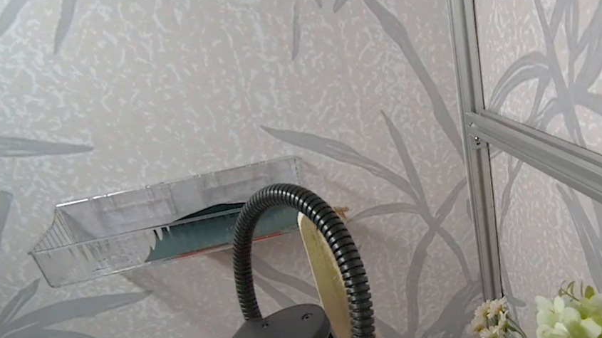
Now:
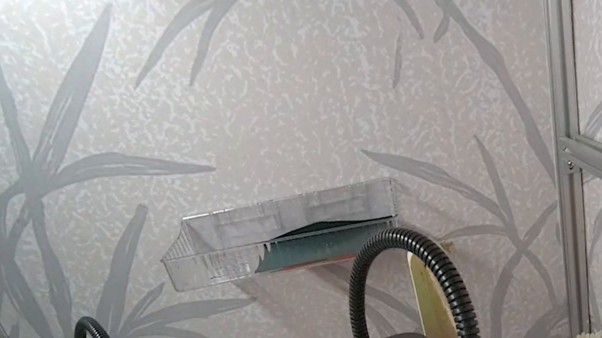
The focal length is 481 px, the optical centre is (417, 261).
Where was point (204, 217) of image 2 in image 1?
[82, 203]
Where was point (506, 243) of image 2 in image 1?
[418, 221]
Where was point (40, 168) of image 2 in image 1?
out of view
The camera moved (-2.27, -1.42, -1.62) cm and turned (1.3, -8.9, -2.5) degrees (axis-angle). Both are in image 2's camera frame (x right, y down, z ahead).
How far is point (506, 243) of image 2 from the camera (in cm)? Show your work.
Same point in image 1: (418, 221)
Lens distortion: small
Corrected for the turn = (418, 221) rotated by (-1.3, 8.9, 2.5) degrees = (495, 233)
Shift in x = 495 - 506 = -11 px
Pixels from centre = 495 - 417 = 78 px
Depth = (focal length * move right - pixels from centre * move ahead) / shift = (481 * (-2.27) - 78 * (-1.62)) / (-11) = (-1091.87 - (-126.36)) / (-11) = -965.51 / (-11) = 87.8 cm
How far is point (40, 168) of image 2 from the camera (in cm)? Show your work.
Same point in image 1: out of view, so can't triangulate
Estimated depth ~ 74.3 cm
